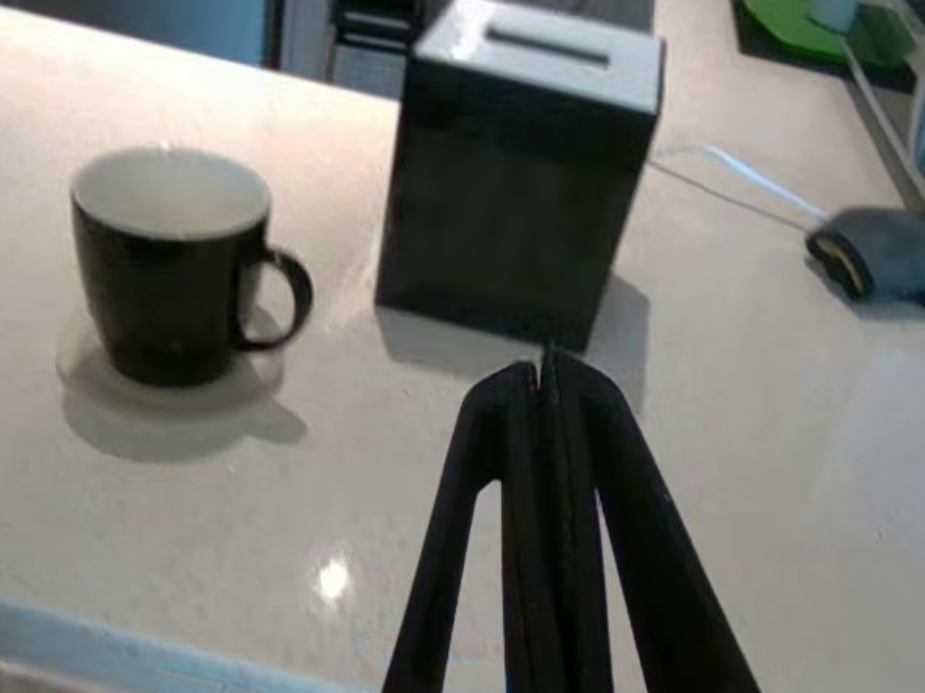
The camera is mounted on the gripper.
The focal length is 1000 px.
Give me the width of the cup, please.
About 99 millimetres.
